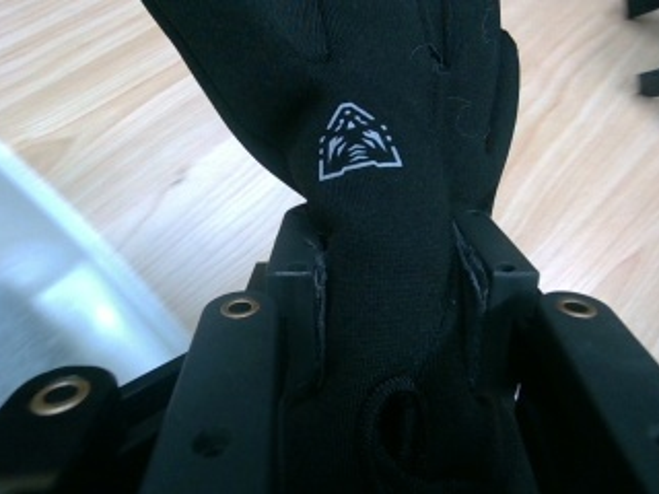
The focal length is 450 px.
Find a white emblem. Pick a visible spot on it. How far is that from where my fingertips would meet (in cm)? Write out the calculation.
Where the fingertips would meet: pixel (392, 255), depth ≈ 11.2 cm
White emblem: pixel (359, 145), depth ≈ 10.0 cm
Forward = object depth - fingertip depth = 10.0 - 11.2 = -1.2 cm
Right of the fingertips ≈ -0.8 cm
Down from the fingertips ≈ -2.5 cm
Distance = √(forward² + right² + down²) = √((-1.2)² + (-0.8)² + (-2.5)²) = 2.9 cm
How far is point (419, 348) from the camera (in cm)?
9.0
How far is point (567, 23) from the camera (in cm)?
36.3
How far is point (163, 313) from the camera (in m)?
0.236
